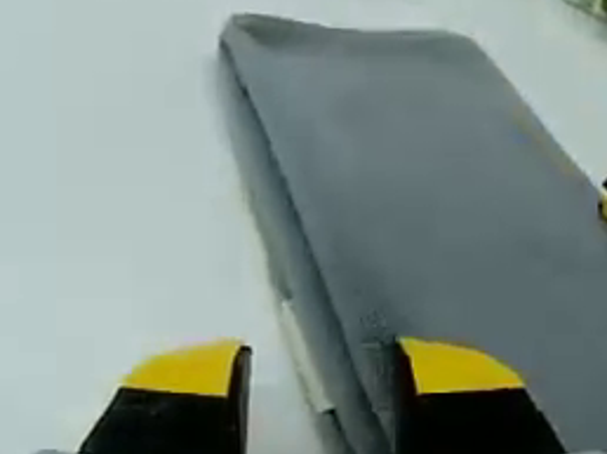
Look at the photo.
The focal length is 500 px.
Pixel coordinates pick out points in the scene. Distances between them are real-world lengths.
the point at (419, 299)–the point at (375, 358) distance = 2.2 cm.
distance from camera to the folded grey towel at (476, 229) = 17.3 cm.
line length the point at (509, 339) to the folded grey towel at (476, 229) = 4.6 cm.
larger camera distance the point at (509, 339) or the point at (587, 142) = The point at (587, 142).
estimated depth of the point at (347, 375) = 14.2 cm.
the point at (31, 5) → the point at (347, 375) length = 25.2 cm.
